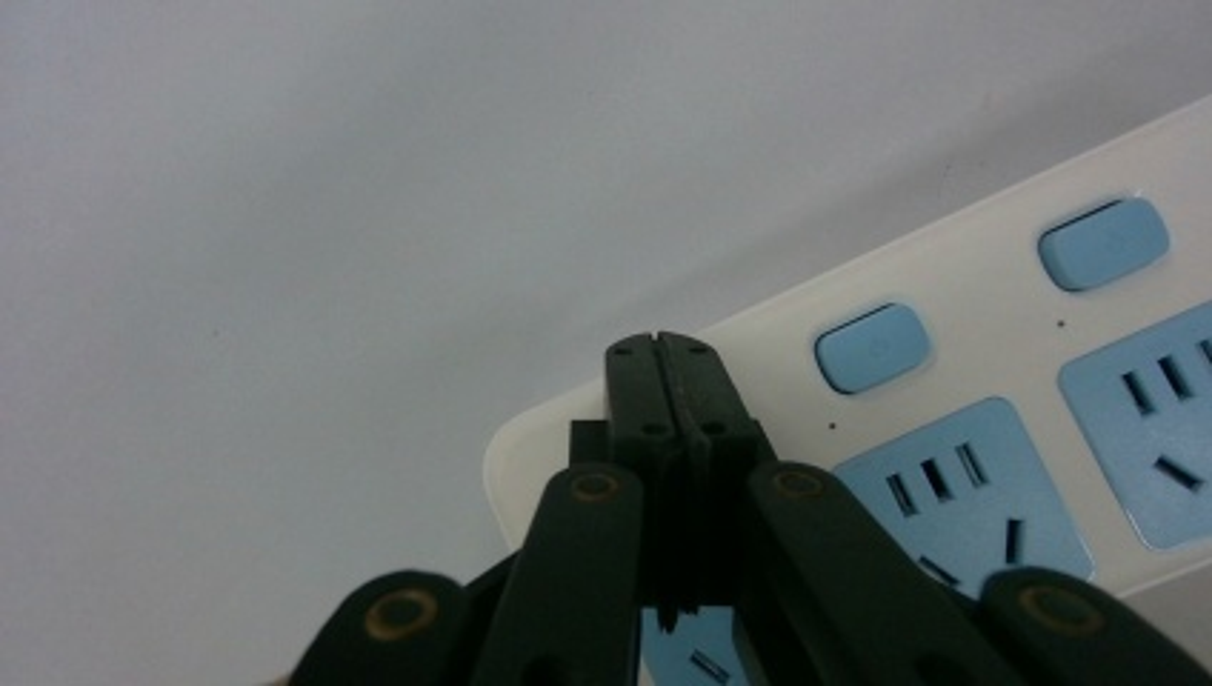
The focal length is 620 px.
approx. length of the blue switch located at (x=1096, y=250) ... 2 cm
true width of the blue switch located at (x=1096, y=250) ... 1 cm
